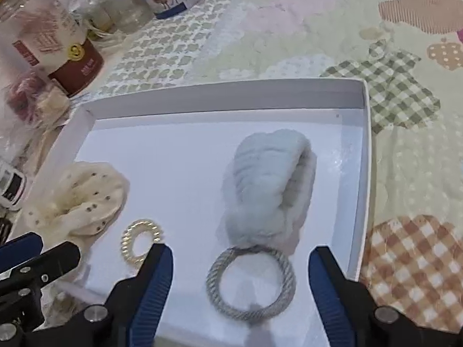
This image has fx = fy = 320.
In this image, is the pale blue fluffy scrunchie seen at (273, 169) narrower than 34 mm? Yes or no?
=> No
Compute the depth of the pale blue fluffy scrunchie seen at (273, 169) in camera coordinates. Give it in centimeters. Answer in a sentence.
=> The camera is separated from the pale blue fluffy scrunchie seen at (273, 169) by 20.2 cm.
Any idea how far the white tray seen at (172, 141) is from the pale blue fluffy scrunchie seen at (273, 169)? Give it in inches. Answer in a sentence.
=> The direct distance between the white tray seen at (172, 141) and the pale blue fluffy scrunchie seen at (273, 169) works out to 5.6 in.
